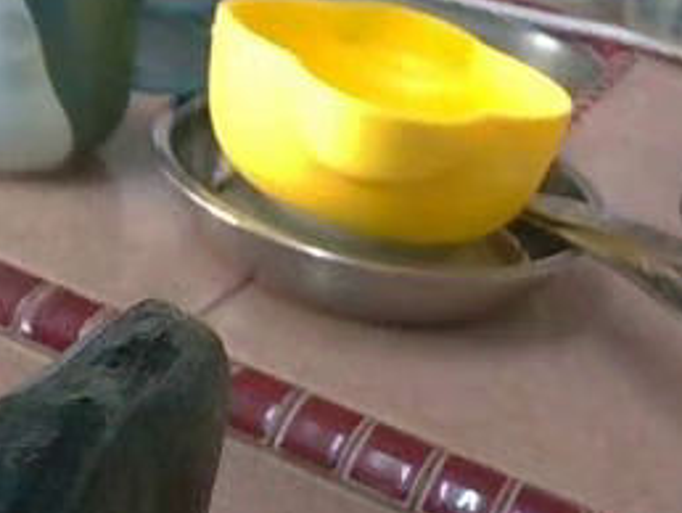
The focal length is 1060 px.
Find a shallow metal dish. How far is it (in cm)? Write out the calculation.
Pixel: (342, 273)
Opposite edges: (161, 166), (509, 300)
Size in pixels = √((509 - 161)² + (300 - 166)²) = 373 px
Actual size ≈ 10.4 cm
Depth = focal length × actual size / size in pixels = 1060 × 10.4 / 373 = 29.6 cm
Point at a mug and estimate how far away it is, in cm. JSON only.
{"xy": [14, 93], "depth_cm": 30.8}
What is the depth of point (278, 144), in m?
0.28
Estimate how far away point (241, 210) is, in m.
0.31
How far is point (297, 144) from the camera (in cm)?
27.1
